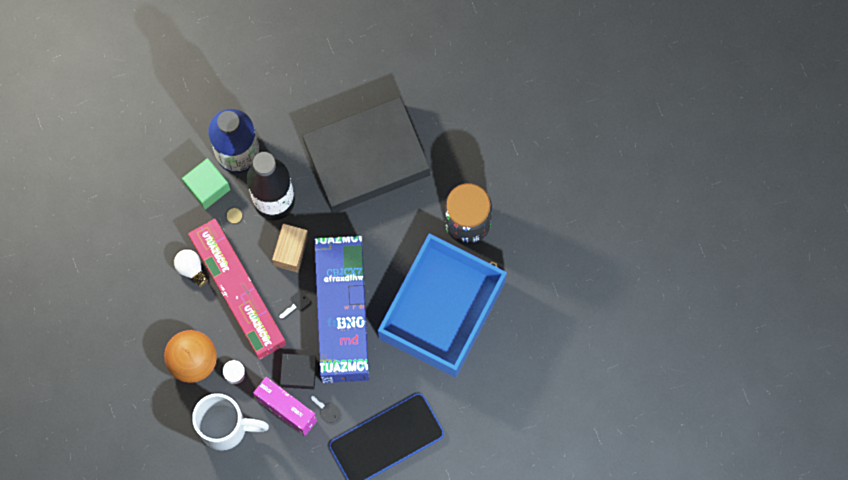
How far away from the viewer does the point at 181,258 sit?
3.950m

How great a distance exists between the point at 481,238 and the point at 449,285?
82mm

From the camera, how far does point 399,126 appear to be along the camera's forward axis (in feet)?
13.047

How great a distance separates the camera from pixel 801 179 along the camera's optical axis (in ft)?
13.138

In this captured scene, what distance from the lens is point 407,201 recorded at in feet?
13.130

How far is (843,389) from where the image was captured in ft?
12.926

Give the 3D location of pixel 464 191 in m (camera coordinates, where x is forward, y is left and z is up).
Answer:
(3.881, -0.057, 0.068)

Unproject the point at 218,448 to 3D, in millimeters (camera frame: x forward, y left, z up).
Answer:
(3910, 291, -295)

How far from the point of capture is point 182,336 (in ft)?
12.804

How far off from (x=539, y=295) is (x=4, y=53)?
0.862 m

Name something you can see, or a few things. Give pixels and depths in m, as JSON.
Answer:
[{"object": "phone", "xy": [387, 439], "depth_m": 3.921}, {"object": "box", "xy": [366, 155], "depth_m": 3.968}]

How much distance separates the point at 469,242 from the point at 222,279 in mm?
358

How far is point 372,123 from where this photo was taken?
3978 mm

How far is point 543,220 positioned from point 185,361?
1.826 ft

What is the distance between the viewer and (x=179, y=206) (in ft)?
13.133
